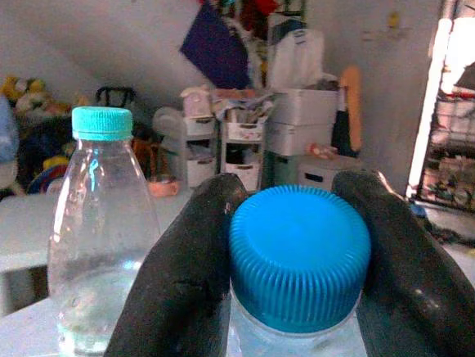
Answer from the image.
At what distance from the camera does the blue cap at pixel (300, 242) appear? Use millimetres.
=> Close to 66 millimetres.
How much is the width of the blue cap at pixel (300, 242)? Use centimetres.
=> About 2.7 centimetres, judging by the image.
